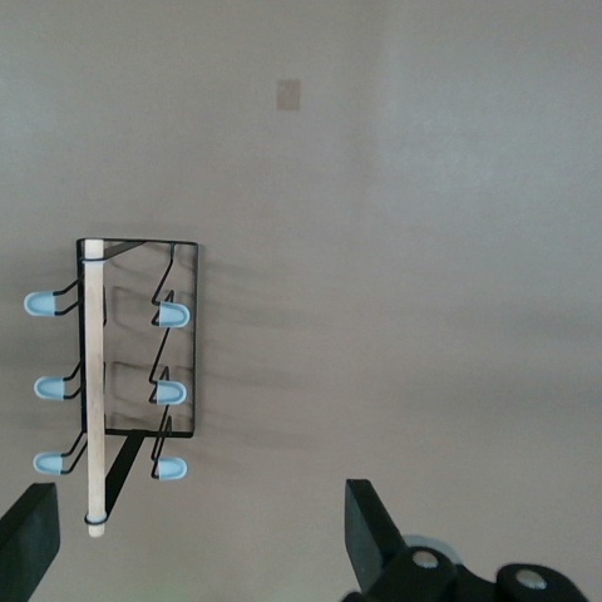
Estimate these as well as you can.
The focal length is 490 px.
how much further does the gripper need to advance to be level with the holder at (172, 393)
24.4 centimetres.

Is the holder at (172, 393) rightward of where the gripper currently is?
No.

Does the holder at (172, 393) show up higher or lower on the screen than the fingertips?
Higher.

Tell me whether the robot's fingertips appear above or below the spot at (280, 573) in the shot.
Above.

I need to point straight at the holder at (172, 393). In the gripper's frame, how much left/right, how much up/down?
Left 4.3 centimetres and down 3.2 centimetres.

